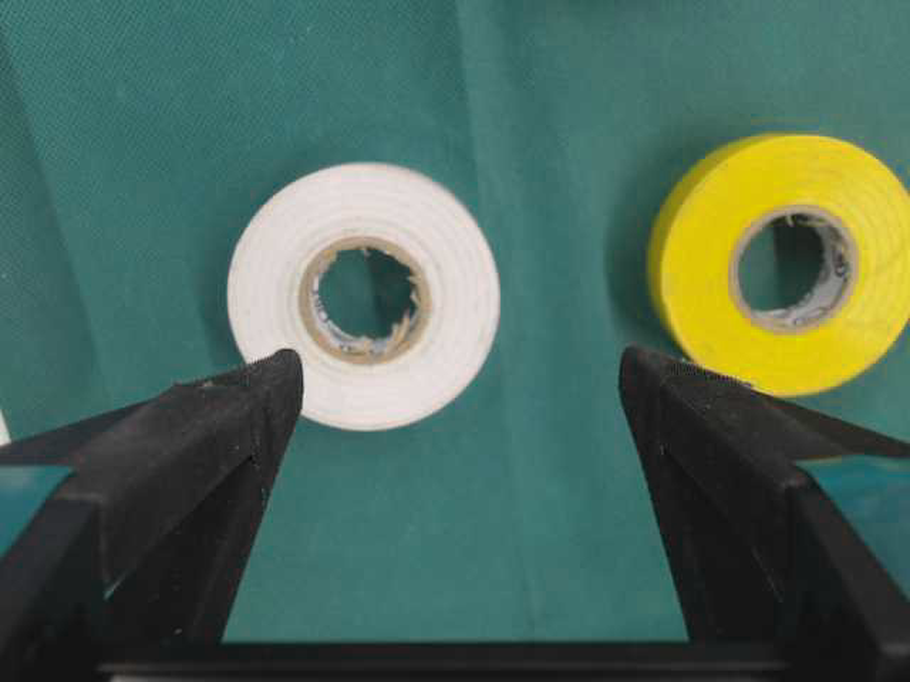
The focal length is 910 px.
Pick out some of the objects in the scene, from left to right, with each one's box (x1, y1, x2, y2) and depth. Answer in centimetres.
white tape roll: [228, 163, 499, 431]; 25.1 cm
yellow tape roll: [648, 135, 910, 396]; 25.6 cm

